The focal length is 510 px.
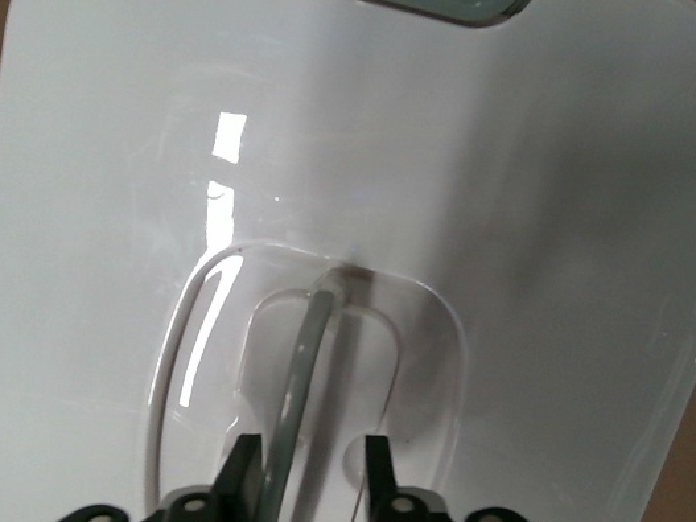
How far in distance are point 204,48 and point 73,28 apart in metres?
0.042

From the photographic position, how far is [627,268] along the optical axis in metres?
0.172

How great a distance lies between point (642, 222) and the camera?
0.543 ft

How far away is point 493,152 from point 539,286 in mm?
47

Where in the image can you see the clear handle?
(300, 373)

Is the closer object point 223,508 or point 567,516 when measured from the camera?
point 223,508

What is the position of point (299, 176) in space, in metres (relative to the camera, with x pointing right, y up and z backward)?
(-0.016, 0.027, -0.165)

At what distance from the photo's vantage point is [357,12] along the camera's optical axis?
0.157 meters

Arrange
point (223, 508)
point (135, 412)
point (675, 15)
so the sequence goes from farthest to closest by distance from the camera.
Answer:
point (135, 412) → point (675, 15) → point (223, 508)

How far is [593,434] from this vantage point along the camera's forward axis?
0.602 ft

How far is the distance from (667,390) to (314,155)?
0.489ft

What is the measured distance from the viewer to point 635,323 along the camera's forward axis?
0.575 feet

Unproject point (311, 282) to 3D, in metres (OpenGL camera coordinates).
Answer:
(-0.013, -0.007, -0.176)

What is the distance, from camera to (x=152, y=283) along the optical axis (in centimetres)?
17.9

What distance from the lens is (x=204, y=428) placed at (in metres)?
0.189

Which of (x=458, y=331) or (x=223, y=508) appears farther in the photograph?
(x=458, y=331)

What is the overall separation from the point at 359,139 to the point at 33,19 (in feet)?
0.356

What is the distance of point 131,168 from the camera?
17.0 cm
